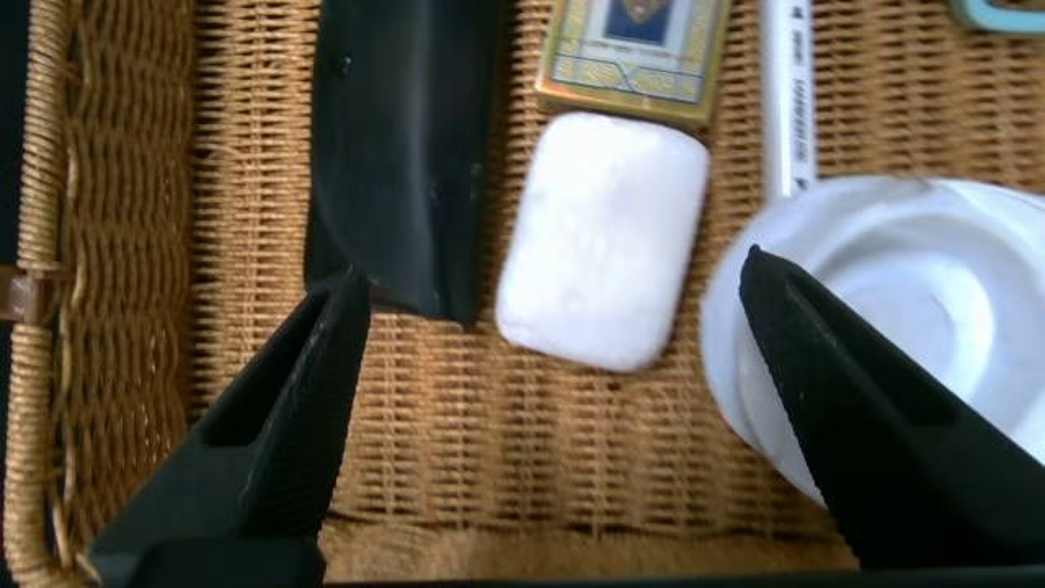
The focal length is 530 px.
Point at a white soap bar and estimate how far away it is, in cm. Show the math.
Location: (593, 278)
Edges: (571, 360), (634, 122)
Size in the image = √((634 - 571)² + (360 - 122)²) = 246 px
True size ≈ 8.7 cm
Distance from the camera = focal length × true size / size in the image = 530 × 8.7 / 246 = 18.7 cm
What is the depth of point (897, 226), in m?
0.143
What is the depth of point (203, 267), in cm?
22.2
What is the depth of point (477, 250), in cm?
19.0
